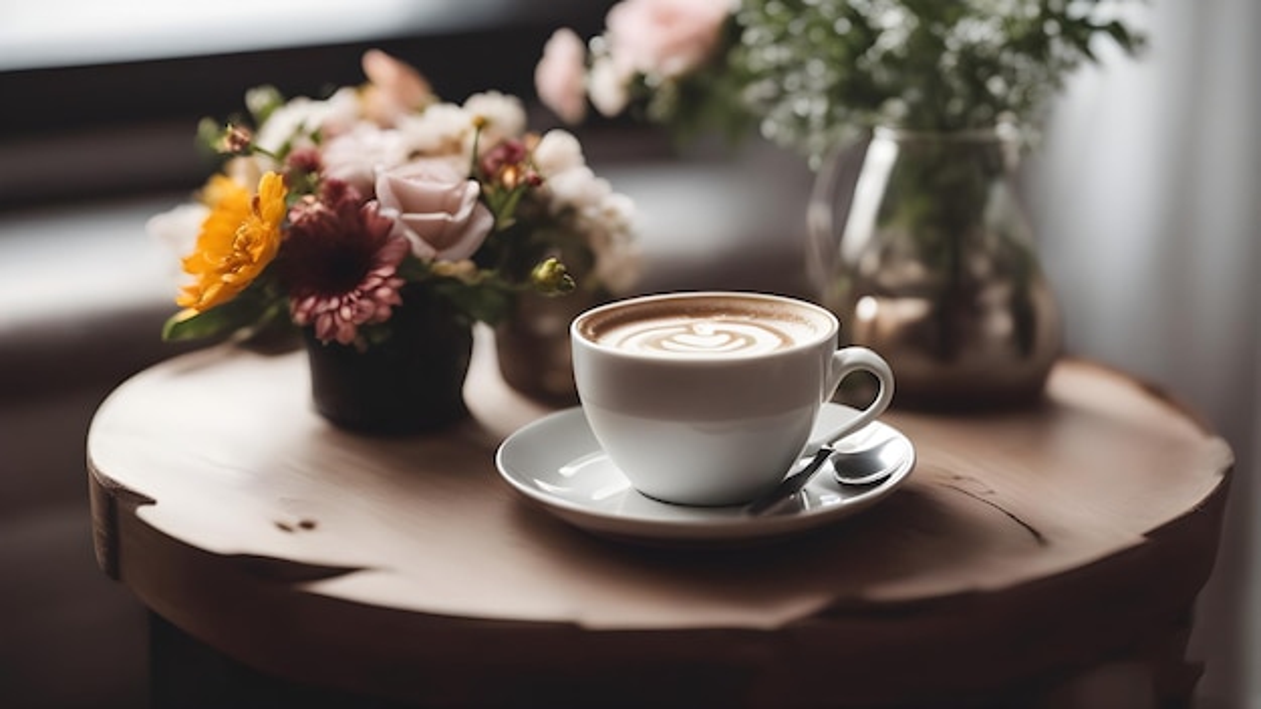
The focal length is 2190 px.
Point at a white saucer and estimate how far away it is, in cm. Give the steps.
Position in the image: (637, 516)
Edge pixels: (500, 472), (887, 496)
Apparent size = √((887 - 500)² + (496 - 472)²) = 388 px
Physical size ≈ 14.2 cm
Distance from the camera = focal length × physical size / apparent size = 2190 × 14.2 / 388 = 80.1 cm
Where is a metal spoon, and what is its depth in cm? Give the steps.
Position in the image: (841, 472)
Edge pixels: (746, 508), (901, 448)
Apparent size = √((901 - 746)² + (508 - 448)²) = 166 px
Physical size ≈ 6.2 cm
Distance from the camera = focal length × physical size / apparent size = 2190 × 6.2 / 166 = 81.8 cm
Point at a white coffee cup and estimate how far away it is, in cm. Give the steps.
Position in the image: (712, 389)
Edge pixels: (579, 393), (889, 385)
Apparent size = √((889 - 579)² + (393 - 385)²) = 310 px
Physical size ≈ 11.0 cm
Distance from the camera = focal length × physical size / apparent size = 2190 × 11.0 / 310 = 77.7 cm
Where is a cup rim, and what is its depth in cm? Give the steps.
Position in the image: (697, 297)
Edge pixels: (571, 327), (838, 321)
Apparent size = √((838 - 571)² + (327 - 321)²) = 267 px
Physical size ≈ 9.7 cm
Distance from the camera = focal length × physical size / apparent size = 2190 × 9.7 / 267 = 79.6 cm
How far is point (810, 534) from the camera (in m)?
0.781
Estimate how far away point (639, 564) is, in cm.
76.3
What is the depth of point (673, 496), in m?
0.792
